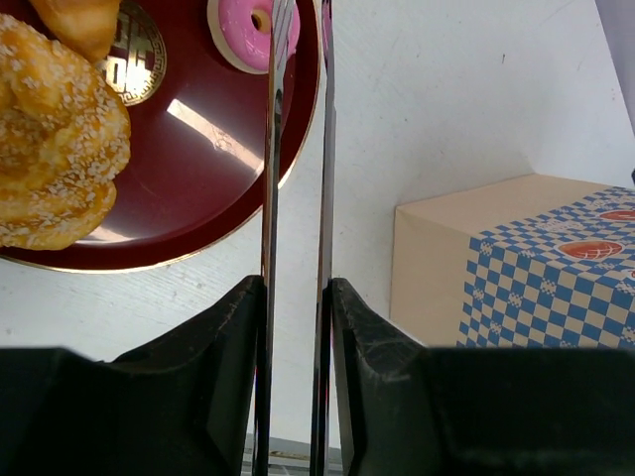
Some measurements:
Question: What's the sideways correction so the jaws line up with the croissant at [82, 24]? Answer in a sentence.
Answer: The side-to-side move that centers the gripper on the croissant at [82, 24] is 0.13m left.

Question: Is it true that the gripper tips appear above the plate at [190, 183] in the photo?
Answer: No.

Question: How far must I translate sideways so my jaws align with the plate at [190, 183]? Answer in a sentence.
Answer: Taken left-right from the claw, the plate at [190, 183] is located 0.09m left.

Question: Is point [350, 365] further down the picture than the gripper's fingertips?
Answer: Yes.

